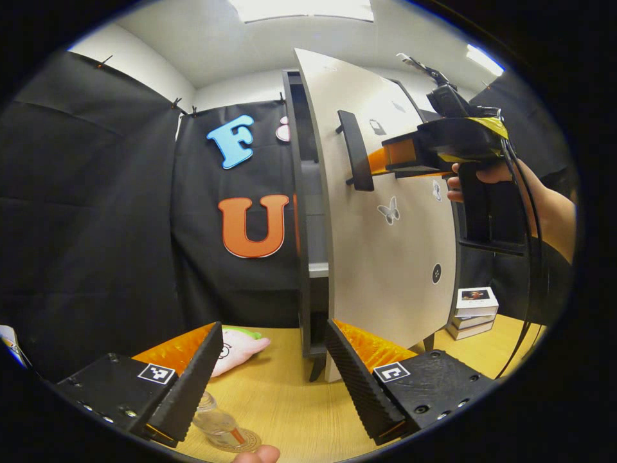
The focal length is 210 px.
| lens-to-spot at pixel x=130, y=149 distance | 56.5 cm. |
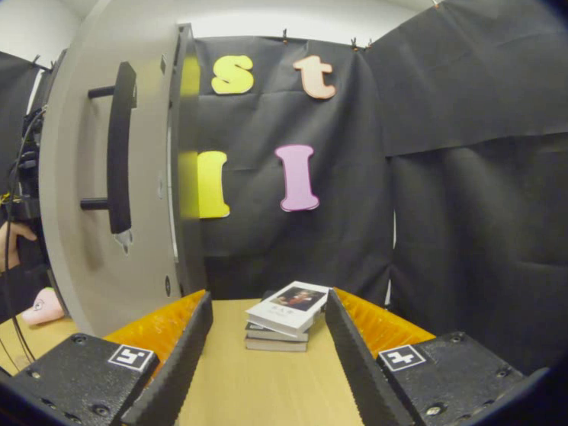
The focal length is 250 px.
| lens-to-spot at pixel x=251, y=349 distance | 57.1 cm. |
